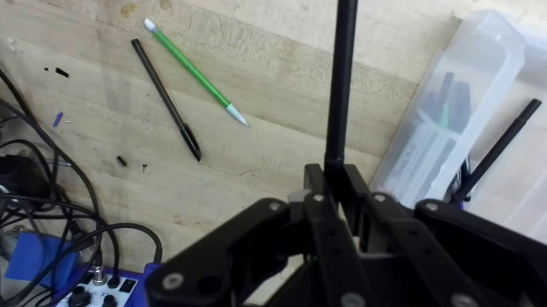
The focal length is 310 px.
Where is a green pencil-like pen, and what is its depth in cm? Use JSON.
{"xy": [160, 36], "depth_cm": 31.9}
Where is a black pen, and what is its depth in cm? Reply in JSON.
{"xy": [183, 126], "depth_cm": 35.9}
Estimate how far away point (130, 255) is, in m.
0.456
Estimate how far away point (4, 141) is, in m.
0.389
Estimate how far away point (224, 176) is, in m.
0.391
